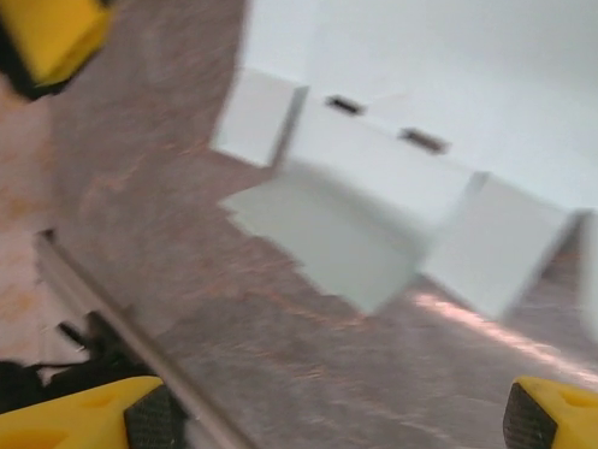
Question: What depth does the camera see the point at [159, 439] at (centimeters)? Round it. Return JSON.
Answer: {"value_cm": 9}

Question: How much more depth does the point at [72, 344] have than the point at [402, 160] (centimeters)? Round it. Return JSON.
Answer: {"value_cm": 35}

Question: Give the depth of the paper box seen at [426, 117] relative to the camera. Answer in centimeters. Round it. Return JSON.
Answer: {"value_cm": 19}

